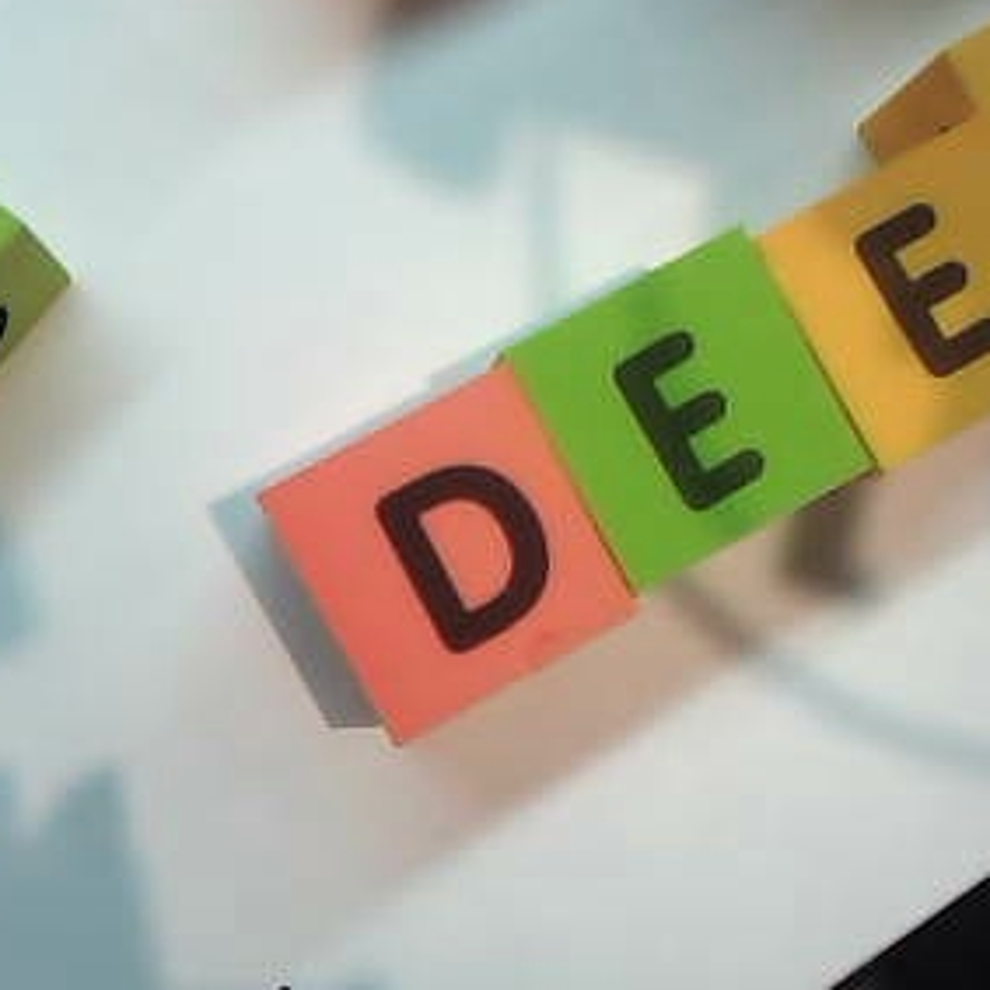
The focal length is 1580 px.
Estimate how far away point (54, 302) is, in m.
0.319
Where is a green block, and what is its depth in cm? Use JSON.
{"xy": [690, 407], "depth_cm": 28.5}
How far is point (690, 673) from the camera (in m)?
0.332
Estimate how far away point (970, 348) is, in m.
0.293
